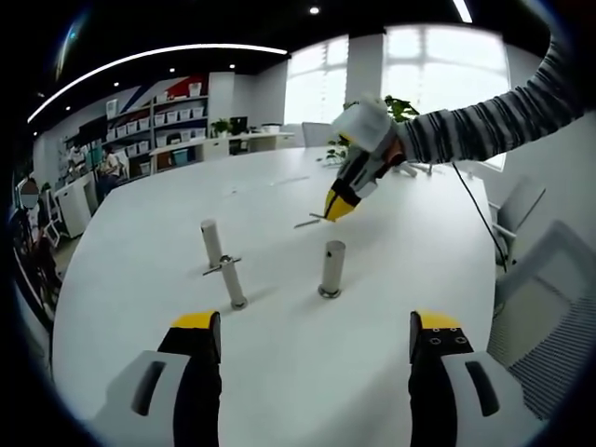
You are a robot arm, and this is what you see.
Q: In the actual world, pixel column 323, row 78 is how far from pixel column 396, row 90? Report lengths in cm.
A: About 153 centimeters.
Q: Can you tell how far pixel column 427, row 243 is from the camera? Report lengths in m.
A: About 0.32 meters.
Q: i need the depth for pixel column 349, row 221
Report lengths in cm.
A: About 38 centimeters.
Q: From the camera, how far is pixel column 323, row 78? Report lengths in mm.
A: About 2880 millimeters.
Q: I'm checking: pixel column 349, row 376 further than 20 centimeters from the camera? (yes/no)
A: No.
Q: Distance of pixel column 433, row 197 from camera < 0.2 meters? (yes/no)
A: No.
